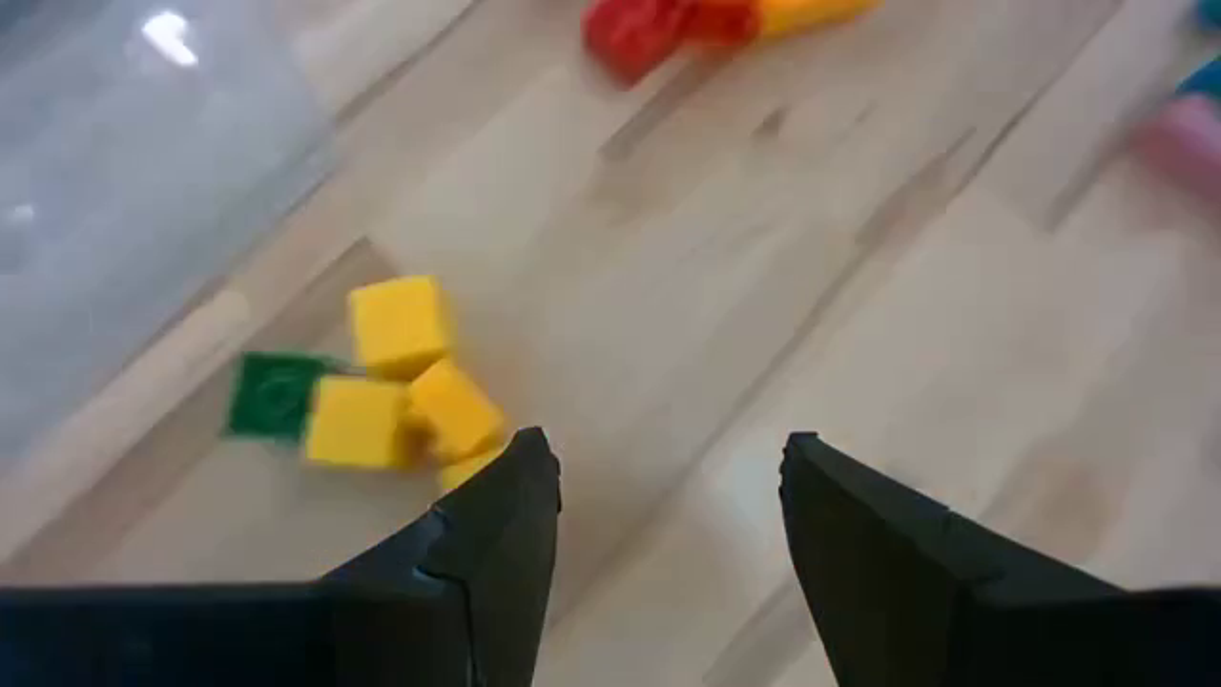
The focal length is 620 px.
- To get rid of the yellow cube at (401, 321) with a single half-width crop, which side should I cut away, right or left?
- left
- If the photo were mistakenly rotated 180 degrees and then flipped left-to-right, which side of centre would the yellow cube at (401, 321) be on, left or right?
- left
- If the gripper is at the image centre, which way, left or right, must it move in the image to get away from the green block at (277, 374)?
- right
